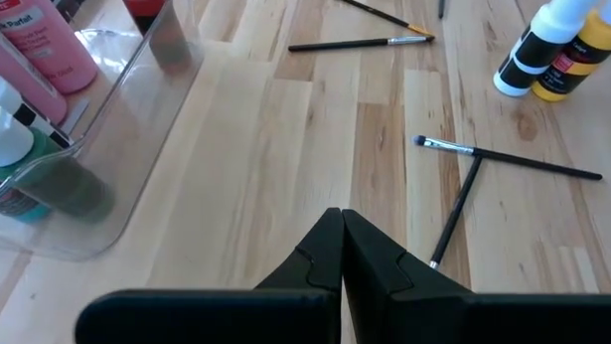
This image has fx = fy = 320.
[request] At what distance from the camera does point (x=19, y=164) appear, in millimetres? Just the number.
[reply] 178
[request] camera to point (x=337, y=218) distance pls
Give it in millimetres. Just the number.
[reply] 96
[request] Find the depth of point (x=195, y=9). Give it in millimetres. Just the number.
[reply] 368
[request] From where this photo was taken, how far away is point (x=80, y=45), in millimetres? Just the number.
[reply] 295
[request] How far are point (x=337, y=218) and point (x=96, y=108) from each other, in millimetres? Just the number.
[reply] 294
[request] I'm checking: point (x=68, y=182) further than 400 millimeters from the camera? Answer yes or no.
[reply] No.
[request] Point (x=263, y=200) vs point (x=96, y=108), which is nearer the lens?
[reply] point (x=263, y=200)
